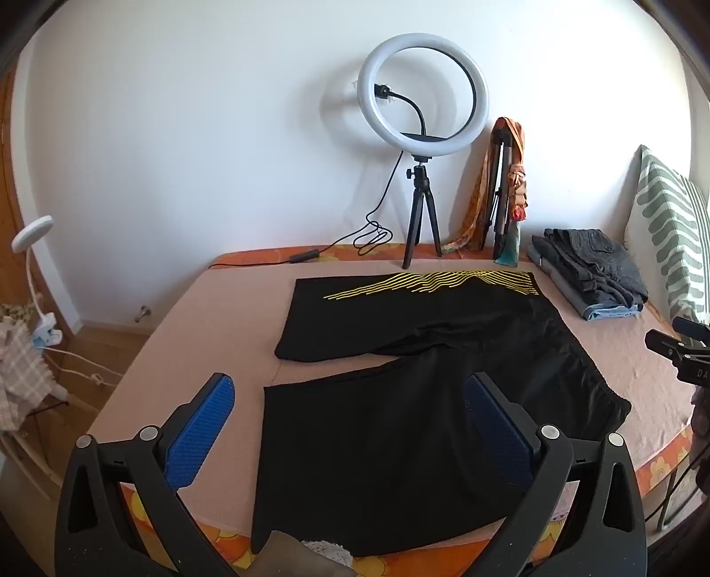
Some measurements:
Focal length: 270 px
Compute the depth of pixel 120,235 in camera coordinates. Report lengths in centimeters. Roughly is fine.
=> About 66 cm.
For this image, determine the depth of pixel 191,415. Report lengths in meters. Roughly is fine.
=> Pixel 191,415 sits about 0.07 m away.
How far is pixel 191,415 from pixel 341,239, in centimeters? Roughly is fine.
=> Around 61 cm, point to point.
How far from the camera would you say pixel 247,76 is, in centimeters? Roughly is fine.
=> Its depth is about 43 cm.
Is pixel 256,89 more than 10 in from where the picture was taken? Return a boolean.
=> true
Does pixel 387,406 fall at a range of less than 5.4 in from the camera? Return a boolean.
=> false
